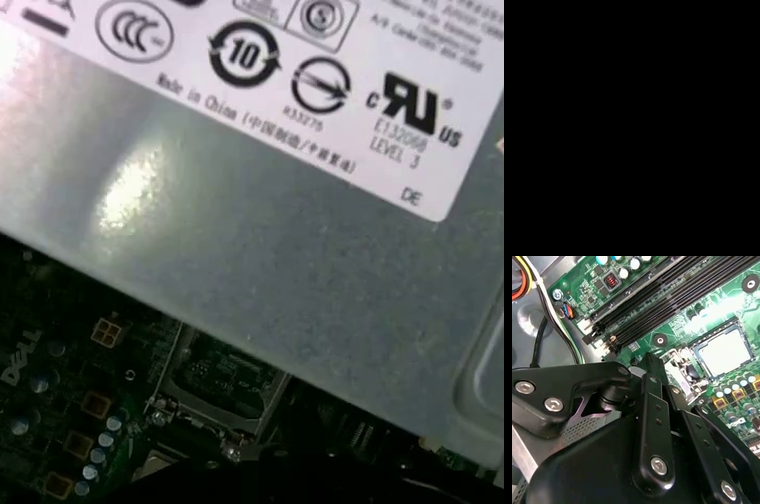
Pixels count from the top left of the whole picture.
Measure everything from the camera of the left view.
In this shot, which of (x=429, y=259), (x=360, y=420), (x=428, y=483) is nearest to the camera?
(x=429, y=259)

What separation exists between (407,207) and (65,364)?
181mm

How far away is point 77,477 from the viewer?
0.576ft

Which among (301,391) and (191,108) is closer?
(191,108)

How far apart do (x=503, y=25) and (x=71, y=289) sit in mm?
183

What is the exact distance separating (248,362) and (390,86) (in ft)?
0.510

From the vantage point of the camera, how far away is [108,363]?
18.4 cm

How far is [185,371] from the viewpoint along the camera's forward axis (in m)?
0.182

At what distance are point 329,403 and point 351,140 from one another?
159 mm

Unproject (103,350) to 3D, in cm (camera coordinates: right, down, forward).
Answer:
(-6.5, 4.3, 18.4)

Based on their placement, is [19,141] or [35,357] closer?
[19,141]

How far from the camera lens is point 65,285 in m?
0.186

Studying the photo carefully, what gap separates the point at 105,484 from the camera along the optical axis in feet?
0.596

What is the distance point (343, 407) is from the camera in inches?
6.96

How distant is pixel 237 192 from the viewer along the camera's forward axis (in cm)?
4.1

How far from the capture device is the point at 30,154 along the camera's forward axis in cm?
4.2

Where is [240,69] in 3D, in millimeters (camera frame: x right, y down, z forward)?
(-1, -18, 42)
